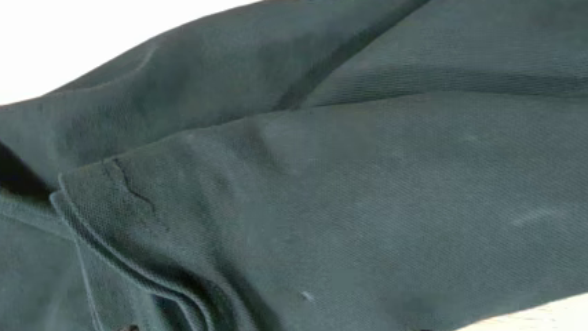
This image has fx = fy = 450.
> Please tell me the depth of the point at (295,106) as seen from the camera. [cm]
19.6 centimetres
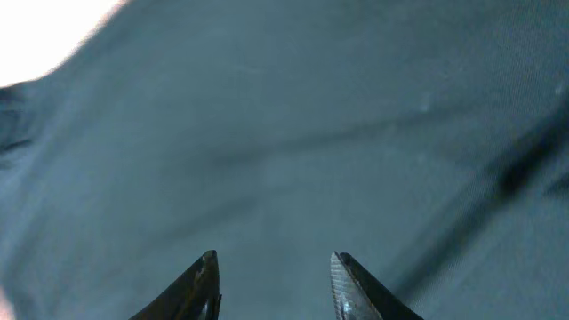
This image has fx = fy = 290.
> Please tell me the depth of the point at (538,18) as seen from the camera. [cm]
13.4 centimetres
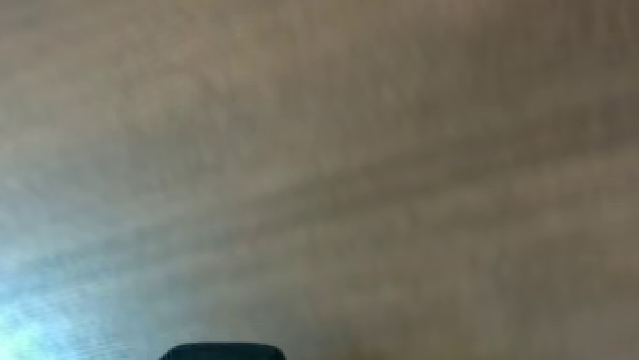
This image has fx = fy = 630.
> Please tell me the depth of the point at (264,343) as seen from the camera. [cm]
21.4 centimetres
